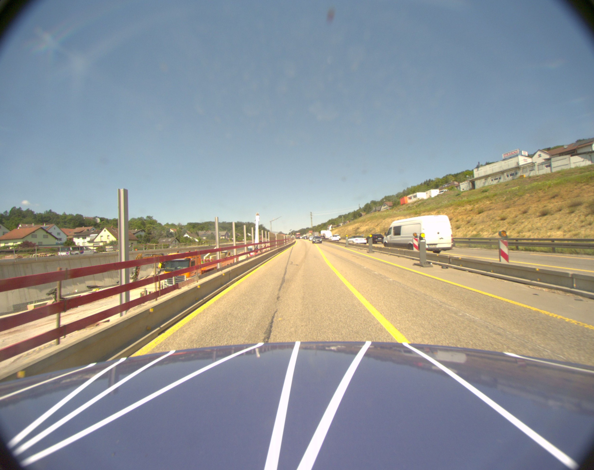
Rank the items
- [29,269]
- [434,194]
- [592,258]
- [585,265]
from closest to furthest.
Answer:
[585,265], [592,258], [29,269], [434,194]

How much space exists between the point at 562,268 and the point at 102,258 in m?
44.7

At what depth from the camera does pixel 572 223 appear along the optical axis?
15.7m

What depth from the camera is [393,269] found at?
9.31 metres

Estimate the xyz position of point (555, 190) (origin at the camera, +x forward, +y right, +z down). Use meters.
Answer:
(20.31, 25.01, -4.52)

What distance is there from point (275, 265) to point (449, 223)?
1057 cm

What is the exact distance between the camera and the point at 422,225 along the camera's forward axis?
524 inches

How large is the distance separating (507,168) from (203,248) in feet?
272

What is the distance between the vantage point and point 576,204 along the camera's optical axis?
16952 mm

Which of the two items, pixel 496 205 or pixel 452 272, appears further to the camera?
pixel 496 205

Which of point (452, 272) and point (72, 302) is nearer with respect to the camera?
point (452, 272)

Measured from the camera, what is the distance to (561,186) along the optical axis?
20.1 meters

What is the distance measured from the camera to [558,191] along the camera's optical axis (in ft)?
65.3

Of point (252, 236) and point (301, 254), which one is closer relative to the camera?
point (301, 254)

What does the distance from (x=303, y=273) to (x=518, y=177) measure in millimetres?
67491

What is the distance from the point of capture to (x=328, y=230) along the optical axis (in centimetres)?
7825

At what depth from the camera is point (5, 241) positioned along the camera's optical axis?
7445cm

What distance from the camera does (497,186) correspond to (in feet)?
144

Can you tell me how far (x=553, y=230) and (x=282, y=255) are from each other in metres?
21.5

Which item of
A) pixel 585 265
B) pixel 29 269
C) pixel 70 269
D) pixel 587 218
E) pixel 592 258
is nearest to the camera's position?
pixel 585 265

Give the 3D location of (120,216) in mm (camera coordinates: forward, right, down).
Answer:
(8207, -6976, -796)

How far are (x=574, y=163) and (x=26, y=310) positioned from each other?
3471 inches

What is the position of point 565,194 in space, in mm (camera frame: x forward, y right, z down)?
(19013, 24359, -3869)
